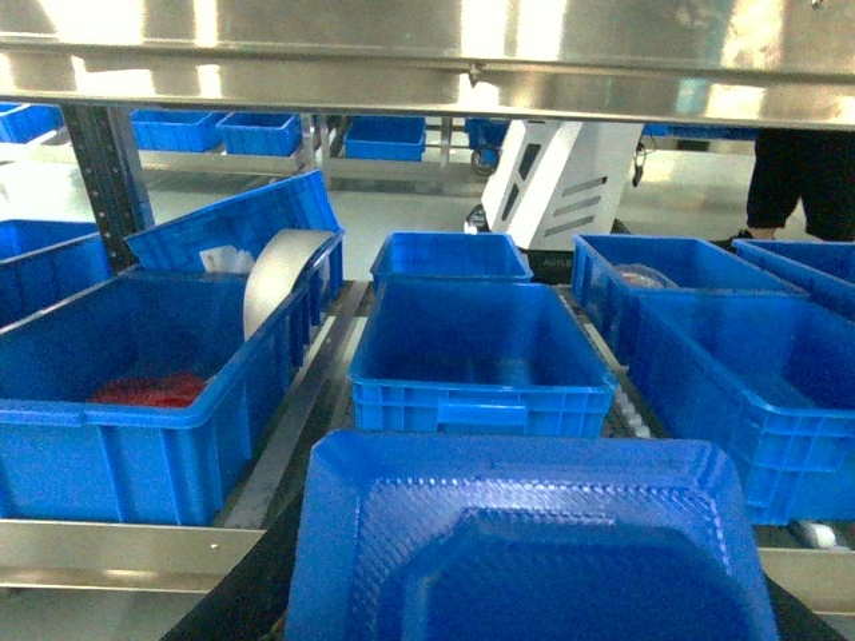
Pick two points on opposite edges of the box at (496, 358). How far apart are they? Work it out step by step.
Actual size ≈ 31.6 cm
Edges: (356, 353), (603, 362)
Size in the image = sqrt((603 - 356)^2 + (362 - 353)^2) = 247 px
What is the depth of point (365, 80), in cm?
34.8
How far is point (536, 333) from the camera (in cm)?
103.3
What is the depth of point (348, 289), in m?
1.424
